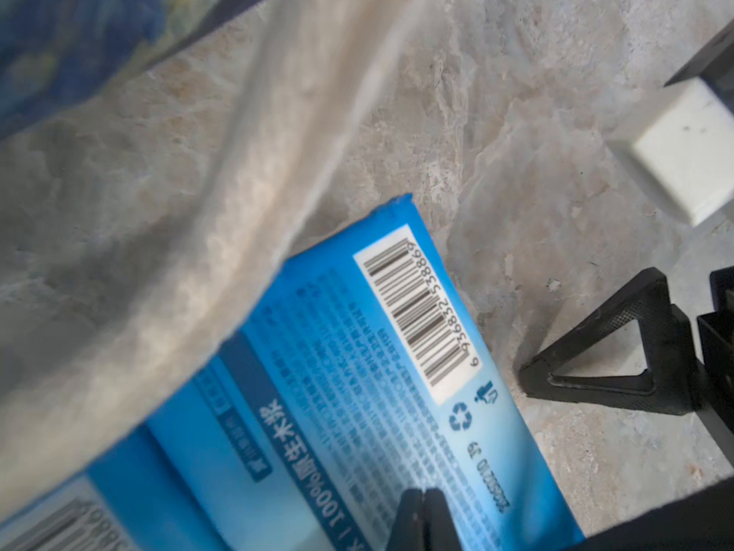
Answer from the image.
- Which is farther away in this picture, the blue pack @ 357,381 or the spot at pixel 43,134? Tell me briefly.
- Looks like the spot at pixel 43,134.
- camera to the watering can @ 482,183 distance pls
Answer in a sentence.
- I'd need a view that shows the watering can, and this one doesn't.
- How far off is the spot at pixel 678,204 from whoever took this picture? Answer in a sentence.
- The spot at pixel 678,204 sits about 9.1 cm away.
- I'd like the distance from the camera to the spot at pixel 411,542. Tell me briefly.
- Roughly 7.3 cm from the viewpoint.
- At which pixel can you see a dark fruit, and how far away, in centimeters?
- This image doesn't seem to have a dark fruit in it.
